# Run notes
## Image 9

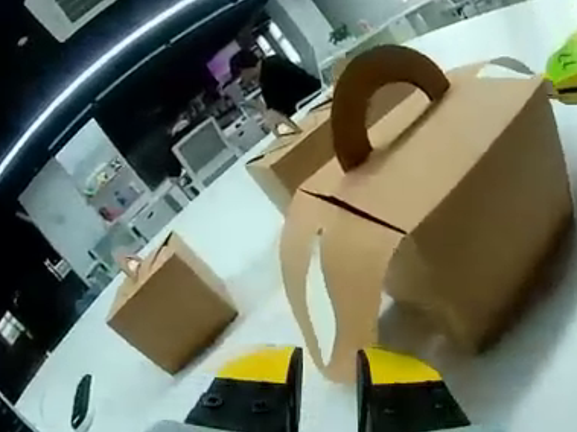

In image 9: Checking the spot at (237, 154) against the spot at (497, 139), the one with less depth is the spot at (497, 139).
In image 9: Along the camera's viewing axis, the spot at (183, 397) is 0.8 feet out.
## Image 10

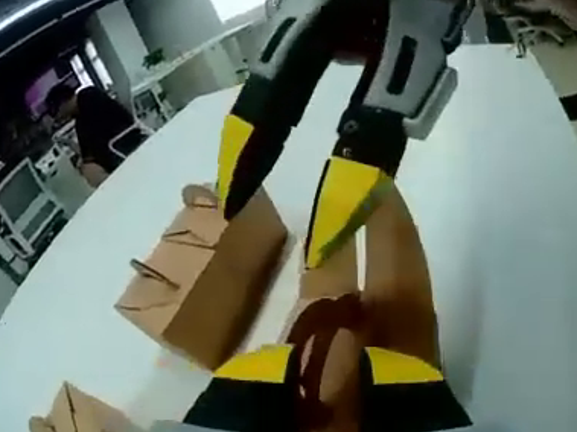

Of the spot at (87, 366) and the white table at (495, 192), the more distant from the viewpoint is the spot at (87, 366).
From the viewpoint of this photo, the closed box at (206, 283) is 0.9 feet away.
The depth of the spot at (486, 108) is 1.4 feet.
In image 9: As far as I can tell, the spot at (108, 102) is 14.2 feet from the camera.
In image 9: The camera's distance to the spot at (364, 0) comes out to 15.6 feet.
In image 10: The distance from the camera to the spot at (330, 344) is 0.5 feet.
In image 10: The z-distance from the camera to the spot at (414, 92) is 0.3 feet.
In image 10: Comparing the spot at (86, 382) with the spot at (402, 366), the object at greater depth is the spot at (86, 382).
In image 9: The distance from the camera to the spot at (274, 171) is 0.9 feet.
